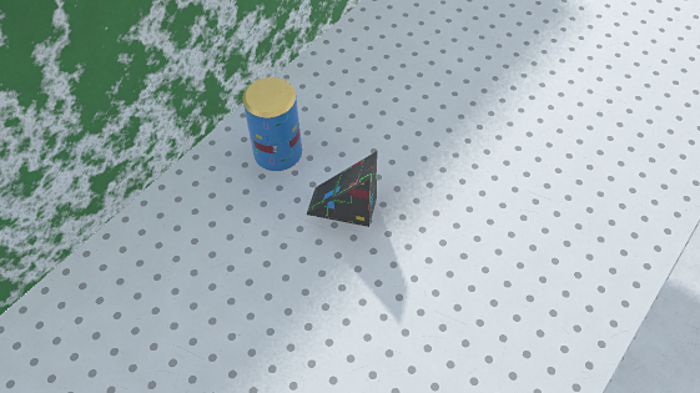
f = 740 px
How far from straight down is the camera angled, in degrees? 33°
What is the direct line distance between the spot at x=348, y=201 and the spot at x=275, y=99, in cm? 16 cm
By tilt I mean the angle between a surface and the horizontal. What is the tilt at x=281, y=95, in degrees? 0°
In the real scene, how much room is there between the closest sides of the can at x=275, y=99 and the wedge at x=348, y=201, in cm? 4 cm
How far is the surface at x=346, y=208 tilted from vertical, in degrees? 0°
